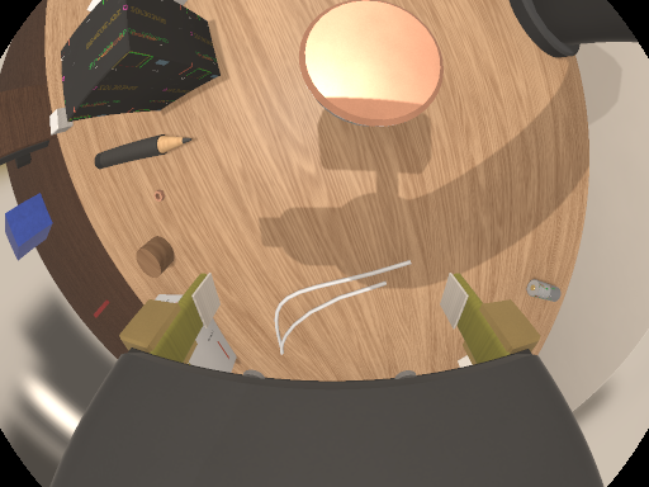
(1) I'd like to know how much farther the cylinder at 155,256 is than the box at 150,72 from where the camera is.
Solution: 10.4 centimetres farther.
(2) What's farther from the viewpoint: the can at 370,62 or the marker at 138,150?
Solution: The marker, I'd say.
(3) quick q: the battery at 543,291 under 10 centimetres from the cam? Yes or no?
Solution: no
